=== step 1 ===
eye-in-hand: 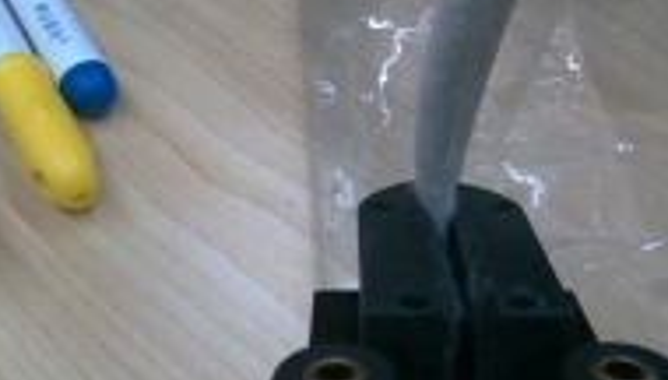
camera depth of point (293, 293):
19.1 cm
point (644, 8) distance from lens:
29.4 cm
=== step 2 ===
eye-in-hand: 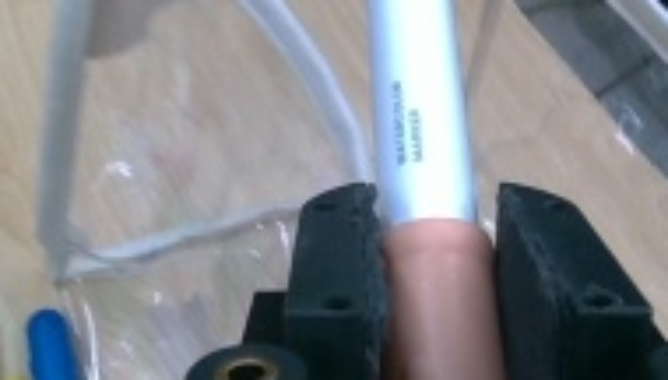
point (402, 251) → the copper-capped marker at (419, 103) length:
3.2 cm
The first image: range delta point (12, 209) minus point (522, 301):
11.4 cm
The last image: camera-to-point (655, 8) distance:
19.2 cm
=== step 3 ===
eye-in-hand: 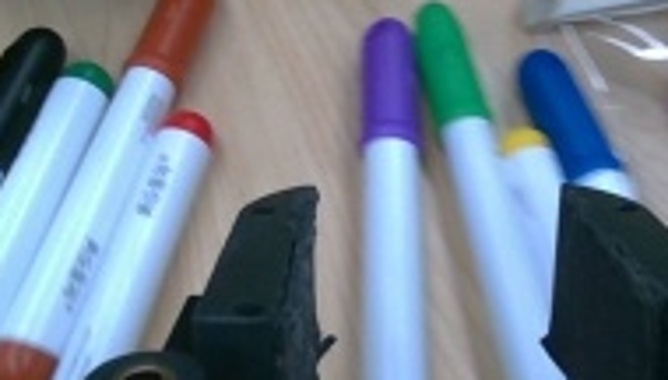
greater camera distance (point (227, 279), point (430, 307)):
Point (430, 307)
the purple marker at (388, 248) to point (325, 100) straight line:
5.9 cm
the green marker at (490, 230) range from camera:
19.0 cm
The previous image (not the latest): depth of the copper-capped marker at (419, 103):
12.5 cm
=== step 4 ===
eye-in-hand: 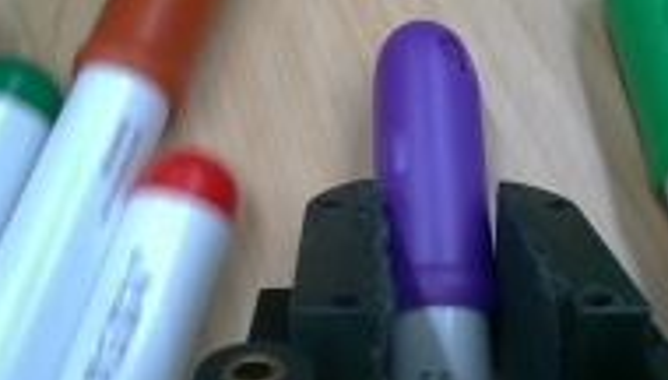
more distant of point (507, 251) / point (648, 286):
Point (648, 286)
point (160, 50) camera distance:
11.5 cm
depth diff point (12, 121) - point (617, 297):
4.2 cm
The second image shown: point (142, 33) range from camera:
23.3 cm
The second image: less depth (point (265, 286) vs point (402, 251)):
Point (402, 251)
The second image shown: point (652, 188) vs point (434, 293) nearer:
Point (434, 293)
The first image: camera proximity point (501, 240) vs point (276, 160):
Point (501, 240)
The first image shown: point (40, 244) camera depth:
19.0 cm
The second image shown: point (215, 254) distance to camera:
36.2 cm
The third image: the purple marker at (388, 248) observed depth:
18.7 cm
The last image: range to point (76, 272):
10.2 cm
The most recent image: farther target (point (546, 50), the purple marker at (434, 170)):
Point (546, 50)
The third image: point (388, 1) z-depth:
25.1 cm
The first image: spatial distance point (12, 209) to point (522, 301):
15.2 cm
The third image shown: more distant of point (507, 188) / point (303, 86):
Point (303, 86)
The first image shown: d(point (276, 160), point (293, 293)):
4.4 cm
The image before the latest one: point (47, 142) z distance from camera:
19.6 cm
